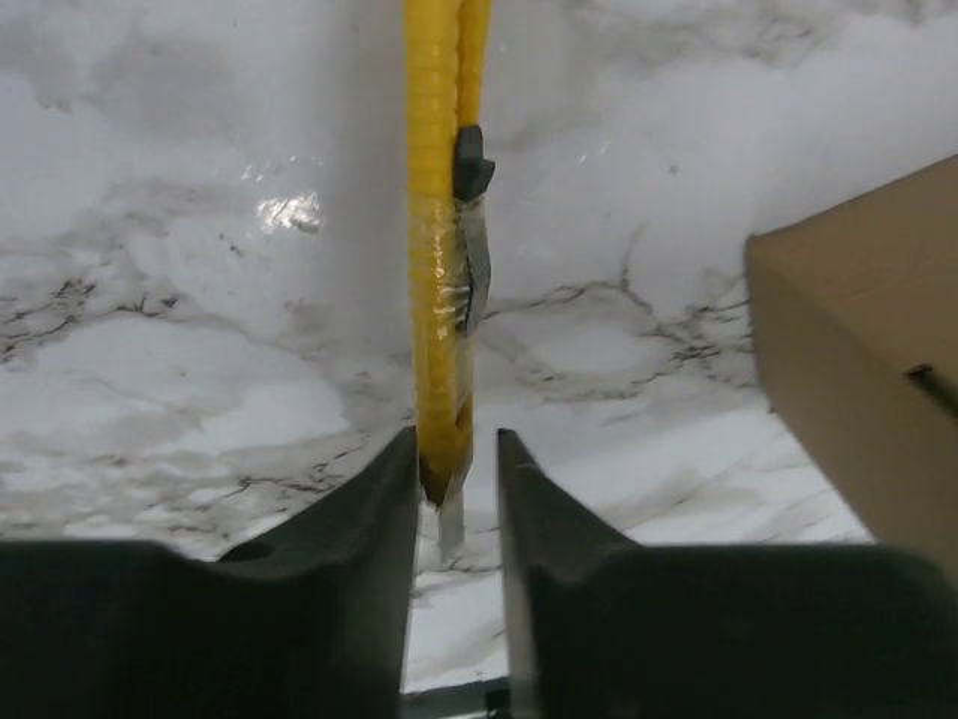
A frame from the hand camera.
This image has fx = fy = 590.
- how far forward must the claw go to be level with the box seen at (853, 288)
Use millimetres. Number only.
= 15
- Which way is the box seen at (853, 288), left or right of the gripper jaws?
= right
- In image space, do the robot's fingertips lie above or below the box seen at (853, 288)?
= below
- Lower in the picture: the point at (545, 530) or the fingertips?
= the point at (545, 530)
